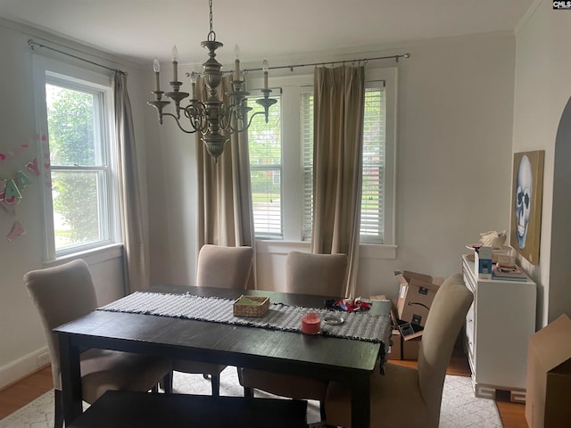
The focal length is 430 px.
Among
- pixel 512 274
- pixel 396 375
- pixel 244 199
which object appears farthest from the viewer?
pixel 244 199

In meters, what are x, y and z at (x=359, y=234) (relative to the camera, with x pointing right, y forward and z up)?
(0.68, 3.89, -0.19)

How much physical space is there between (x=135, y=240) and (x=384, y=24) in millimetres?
2938

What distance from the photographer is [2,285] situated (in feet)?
10.0

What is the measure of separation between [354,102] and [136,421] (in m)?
2.93

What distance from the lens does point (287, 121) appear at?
404 cm

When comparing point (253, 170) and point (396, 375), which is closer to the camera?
point (396, 375)

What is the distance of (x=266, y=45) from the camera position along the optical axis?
147 inches

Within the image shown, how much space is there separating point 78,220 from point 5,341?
3.74 feet

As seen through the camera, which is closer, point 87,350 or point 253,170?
point 87,350

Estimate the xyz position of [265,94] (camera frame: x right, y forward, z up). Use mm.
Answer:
(-99, 2109, 594)

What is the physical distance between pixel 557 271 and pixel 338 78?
7.54 feet

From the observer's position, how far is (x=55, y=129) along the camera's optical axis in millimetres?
3543

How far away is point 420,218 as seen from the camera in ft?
12.4

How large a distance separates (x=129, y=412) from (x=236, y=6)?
2.46 m

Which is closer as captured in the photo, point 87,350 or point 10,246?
point 87,350

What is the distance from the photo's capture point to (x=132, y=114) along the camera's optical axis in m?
4.30

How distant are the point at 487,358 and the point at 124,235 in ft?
10.7

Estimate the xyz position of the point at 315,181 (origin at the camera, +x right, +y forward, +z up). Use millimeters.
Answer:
(271, 3859, 295)

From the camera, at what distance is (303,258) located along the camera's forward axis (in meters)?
2.97

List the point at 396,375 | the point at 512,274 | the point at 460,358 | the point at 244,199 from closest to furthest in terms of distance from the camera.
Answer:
the point at 396,375, the point at 512,274, the point at 460,358, the point at 244,199

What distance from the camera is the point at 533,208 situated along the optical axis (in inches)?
108

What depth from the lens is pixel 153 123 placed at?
4453 mm
